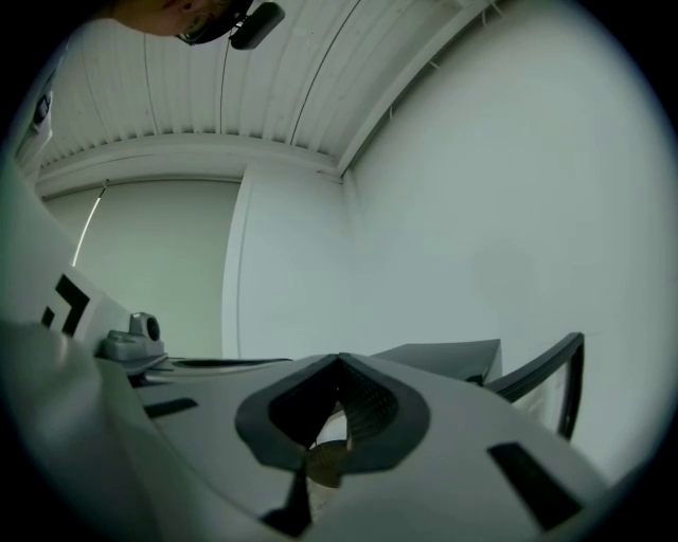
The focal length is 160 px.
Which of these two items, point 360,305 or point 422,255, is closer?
point 422,255

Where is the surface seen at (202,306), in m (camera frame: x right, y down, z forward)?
(-1.003, 0.251, 0.936)

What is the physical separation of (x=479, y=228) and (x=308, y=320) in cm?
110.7

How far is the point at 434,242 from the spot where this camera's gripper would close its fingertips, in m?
0.887

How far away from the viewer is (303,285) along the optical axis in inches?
43.90

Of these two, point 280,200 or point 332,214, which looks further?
point 332,214

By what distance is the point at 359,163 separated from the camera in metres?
1.452

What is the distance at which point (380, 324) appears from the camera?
3.523 ft

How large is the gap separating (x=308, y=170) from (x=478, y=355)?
1877mm

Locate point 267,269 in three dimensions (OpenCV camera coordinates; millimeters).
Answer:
(-504, -17, 1036)

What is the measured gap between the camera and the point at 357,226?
137.5 centimetres

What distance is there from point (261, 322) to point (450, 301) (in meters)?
1.077

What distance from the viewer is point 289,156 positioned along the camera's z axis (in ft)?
4.381

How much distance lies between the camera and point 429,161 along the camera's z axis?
0.806 meters

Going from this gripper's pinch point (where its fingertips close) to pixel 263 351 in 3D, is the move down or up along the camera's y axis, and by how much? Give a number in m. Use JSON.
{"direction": "down", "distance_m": 0.437}

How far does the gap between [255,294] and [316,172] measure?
1.387 m

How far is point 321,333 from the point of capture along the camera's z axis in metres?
1.058

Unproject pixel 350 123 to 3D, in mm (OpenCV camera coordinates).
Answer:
(86, -1469, 1247)

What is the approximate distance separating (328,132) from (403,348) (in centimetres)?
191.9

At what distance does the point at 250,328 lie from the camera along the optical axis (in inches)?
34.38

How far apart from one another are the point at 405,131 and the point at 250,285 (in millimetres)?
1588

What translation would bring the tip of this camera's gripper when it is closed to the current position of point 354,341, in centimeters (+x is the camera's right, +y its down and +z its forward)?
(10.4, 46.6, 103.1)

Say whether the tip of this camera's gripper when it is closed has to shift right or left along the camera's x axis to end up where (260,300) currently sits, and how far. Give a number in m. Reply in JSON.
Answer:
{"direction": "left", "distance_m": 0.514}

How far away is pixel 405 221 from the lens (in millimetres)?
974

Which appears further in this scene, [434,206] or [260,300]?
[260,300]

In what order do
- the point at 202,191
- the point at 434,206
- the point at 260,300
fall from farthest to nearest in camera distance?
the point at 202,191
the point at 260,300
the point at 434,206

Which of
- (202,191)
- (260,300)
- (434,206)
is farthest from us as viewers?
(202,191)
